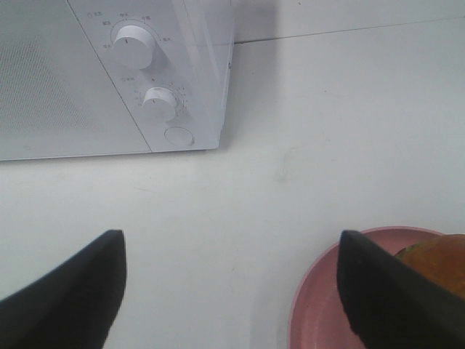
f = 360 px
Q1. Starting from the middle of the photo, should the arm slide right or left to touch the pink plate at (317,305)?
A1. right

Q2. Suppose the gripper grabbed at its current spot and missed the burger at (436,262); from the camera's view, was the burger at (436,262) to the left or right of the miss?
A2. right

